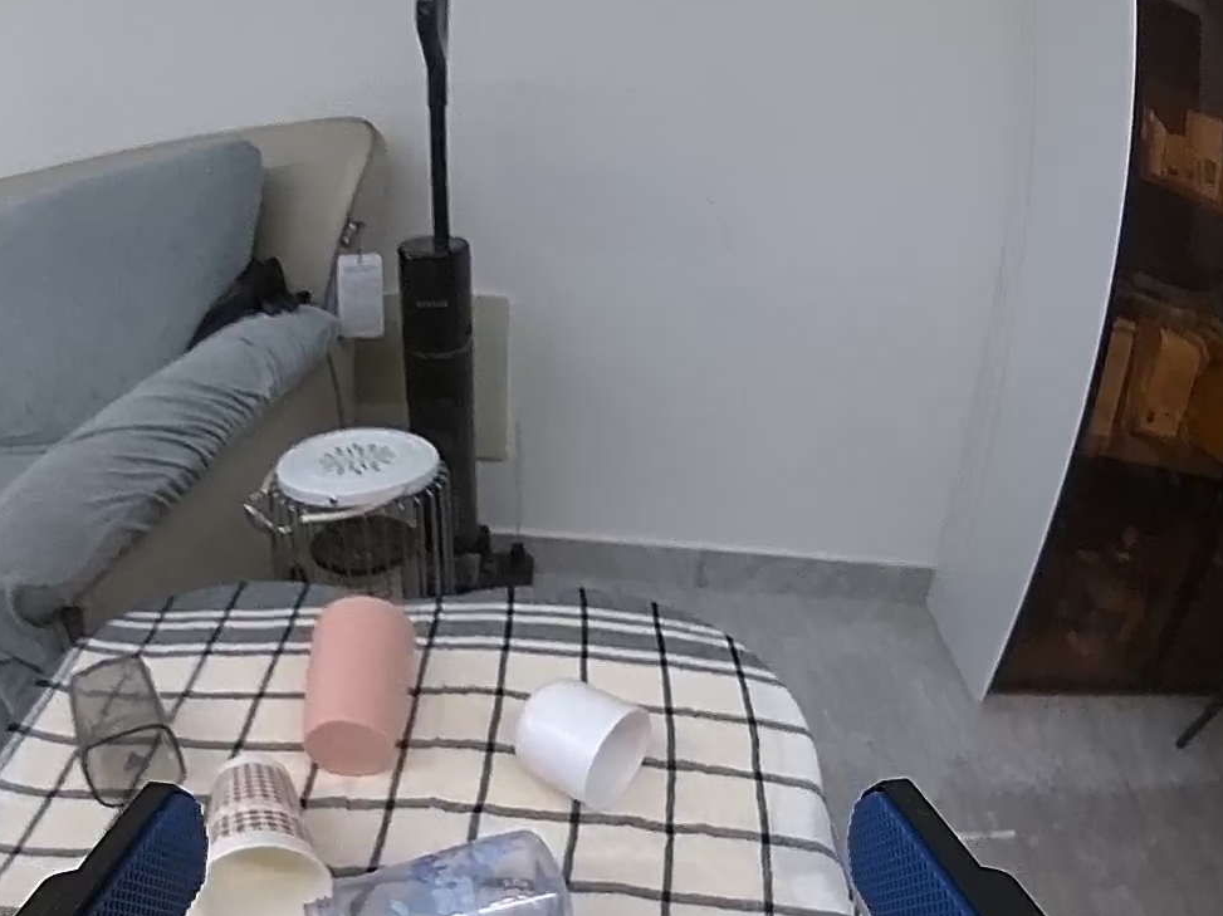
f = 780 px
- If someone pokes the left side of the white lid from the camera's perspective, does it slide farther or closer with respect to the white cup at pixel (x=582, y=741)?
= closer
- Going from the top of the image toward the bottom, which do you get to later: the upright vacuum or the patterned paper cup at pixel (x=259, y=845)?
= the patterned paper cup
- Starting at the middle of the photo, does the path to the white lid head away from or towards the left border?
= towards
- Where would you grab the pink cup at pixel (x=360, y=687), its left or right side, to pull it in toward the middle of the image?
= right
- Relative to the pink cup at pixel (x=360, y=687), is steering to the left a move away from or toward it?
= toward
- If the upright vacuum were moved to exactly where the patterned paper cup at pixel (x=259, y=845) is, would it look bigger in the photo?
= yes
